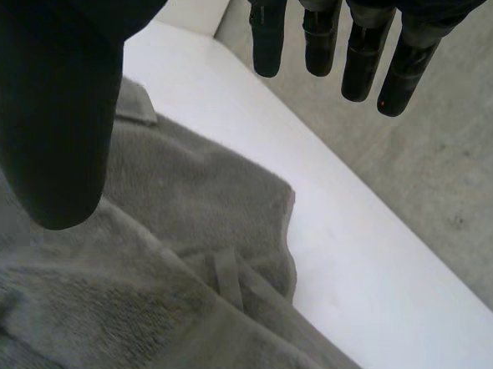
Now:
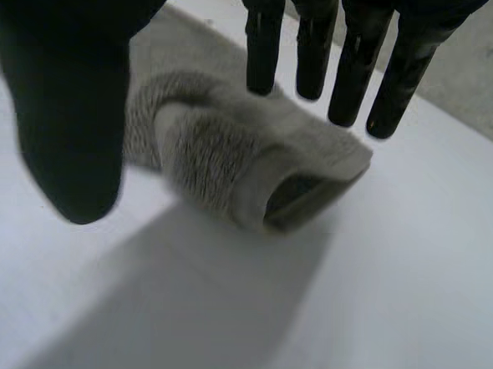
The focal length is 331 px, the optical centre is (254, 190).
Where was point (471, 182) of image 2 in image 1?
out of view
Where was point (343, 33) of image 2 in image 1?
[431, 234]
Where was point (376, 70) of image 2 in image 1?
[457, 279]
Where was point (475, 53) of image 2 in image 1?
out of view
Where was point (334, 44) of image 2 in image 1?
[420, 240]
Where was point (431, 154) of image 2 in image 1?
out of view
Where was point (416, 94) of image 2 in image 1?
out of view
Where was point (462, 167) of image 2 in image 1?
out of view
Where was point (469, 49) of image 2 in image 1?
out of view
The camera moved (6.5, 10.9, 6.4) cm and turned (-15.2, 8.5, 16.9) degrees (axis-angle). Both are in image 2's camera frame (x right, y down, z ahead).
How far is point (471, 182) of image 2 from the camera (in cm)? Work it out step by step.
In image 1: out of view, so can't triangulate
Depth by eye: about 41.0 cm
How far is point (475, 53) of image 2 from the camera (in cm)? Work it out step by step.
In image 1: out of view, so can't triangulate
Depth by eye: about 50.8 cm
